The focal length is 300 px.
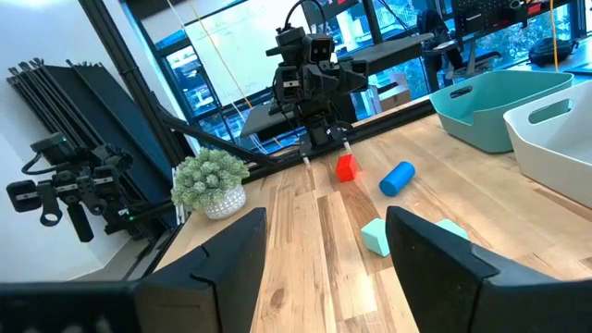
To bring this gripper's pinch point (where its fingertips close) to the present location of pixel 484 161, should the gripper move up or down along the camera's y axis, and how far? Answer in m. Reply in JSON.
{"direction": "up", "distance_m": 0.028}

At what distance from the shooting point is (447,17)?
2317 mm

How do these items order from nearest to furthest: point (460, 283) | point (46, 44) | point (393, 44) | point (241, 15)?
point (460, 283), point (393, 44), point (46, 44), point (241, 15)

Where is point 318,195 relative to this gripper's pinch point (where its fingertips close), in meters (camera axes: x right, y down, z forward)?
(0.021, 0.034, 0.453)

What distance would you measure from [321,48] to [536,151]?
37.7cm

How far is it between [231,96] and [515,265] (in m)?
3.48

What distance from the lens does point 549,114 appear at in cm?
39.5

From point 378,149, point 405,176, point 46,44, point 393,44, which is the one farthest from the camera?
point 46,44

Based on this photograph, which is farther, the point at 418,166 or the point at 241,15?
the point at 241,15

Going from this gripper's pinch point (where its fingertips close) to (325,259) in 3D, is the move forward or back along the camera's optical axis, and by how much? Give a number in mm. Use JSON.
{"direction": "forward", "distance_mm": 278}

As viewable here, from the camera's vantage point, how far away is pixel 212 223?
620 millimetres

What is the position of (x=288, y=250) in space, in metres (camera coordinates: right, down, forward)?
(-0.020, 0.121, 0.438)

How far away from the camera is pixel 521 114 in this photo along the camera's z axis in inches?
15.35

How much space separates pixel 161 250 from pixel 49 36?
276.1cm

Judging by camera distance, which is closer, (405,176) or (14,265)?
(405,176)

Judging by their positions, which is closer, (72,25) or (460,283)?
(460,283)

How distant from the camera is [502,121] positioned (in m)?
0.42

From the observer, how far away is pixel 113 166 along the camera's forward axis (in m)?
0.73

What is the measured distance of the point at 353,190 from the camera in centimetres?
53.0

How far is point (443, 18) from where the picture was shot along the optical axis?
2.37m

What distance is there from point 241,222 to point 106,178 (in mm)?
772

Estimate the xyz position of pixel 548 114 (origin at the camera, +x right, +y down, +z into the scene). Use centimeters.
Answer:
(32.9, -7.1, 39.5)

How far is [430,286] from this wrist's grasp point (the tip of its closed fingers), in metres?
0.04

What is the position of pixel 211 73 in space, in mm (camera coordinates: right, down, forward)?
(-987, -1026, 3262)

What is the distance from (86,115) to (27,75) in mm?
439

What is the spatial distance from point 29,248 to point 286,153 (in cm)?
279.6

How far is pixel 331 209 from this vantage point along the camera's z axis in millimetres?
497
